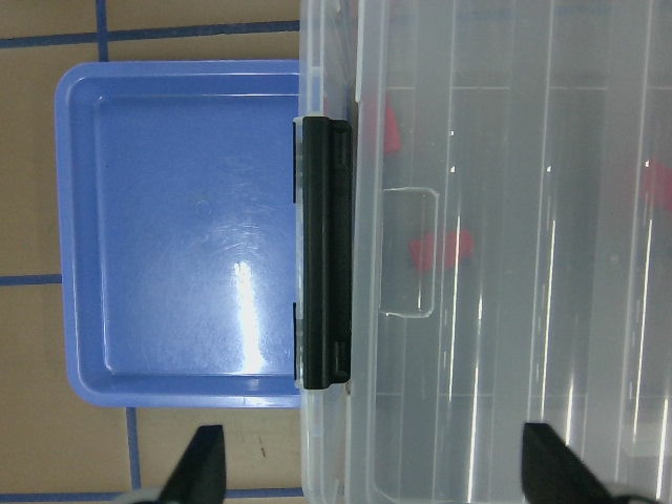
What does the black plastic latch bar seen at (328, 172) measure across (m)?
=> roughly 0.032 metres
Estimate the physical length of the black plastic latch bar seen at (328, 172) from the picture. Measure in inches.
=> Best guess, 6.9 inches.
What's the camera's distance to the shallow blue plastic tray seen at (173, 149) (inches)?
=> Roughly 19.1 inches.
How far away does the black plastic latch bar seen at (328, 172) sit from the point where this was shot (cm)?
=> Roughly 31.4 centimetres.
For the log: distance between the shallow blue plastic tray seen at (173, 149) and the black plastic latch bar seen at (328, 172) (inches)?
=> approx 9.4 inches
